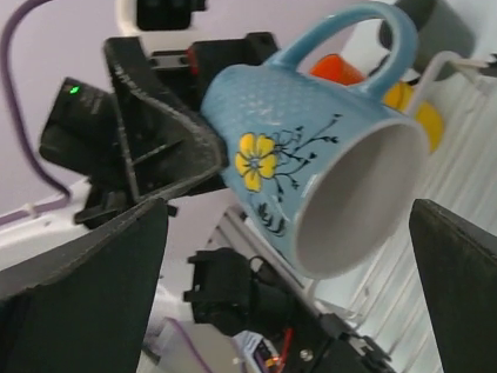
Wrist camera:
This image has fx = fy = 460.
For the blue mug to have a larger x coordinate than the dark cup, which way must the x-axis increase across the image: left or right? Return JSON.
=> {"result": "left"}
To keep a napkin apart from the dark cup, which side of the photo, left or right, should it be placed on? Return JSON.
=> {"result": "left"}
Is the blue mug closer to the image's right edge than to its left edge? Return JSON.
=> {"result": "yes"}
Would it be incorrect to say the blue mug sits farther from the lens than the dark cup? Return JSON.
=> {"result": "yes"}
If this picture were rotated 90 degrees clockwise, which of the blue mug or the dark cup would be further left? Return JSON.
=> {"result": "the blue mug"}
